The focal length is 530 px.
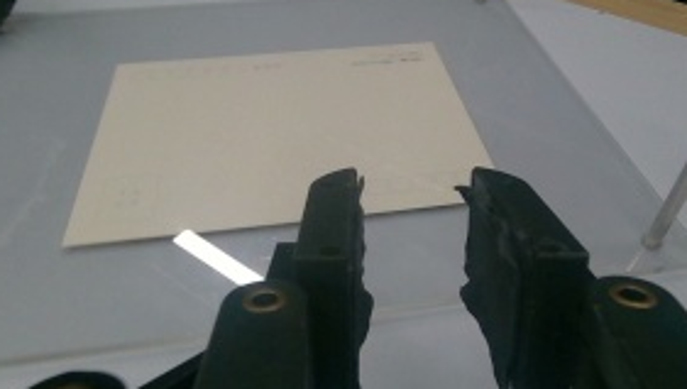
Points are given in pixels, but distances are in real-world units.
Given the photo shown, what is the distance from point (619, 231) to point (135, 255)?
196mm

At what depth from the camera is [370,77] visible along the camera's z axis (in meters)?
0.30

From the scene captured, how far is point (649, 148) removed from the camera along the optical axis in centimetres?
25.5

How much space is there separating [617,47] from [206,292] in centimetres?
28.5

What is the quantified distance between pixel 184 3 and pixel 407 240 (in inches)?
9.66

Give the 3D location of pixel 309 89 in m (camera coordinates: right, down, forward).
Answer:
(-0.018, -0.057, 0.288)

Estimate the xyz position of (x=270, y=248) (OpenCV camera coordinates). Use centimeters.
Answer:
(-2.8, 2.1, 21.0)

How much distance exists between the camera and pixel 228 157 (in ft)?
0.81

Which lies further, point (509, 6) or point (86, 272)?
point (509, 6)

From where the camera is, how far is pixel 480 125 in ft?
0.88

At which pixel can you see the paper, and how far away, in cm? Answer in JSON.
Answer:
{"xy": [279, 138], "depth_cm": 25.8}

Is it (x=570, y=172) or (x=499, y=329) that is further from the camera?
(x=570, y=172)

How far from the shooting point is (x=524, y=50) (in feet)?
1.04

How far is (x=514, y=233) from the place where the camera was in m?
0.08

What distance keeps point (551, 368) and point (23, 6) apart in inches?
15.70

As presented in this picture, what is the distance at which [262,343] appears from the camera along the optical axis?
63 mm

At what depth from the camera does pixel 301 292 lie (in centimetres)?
7.3
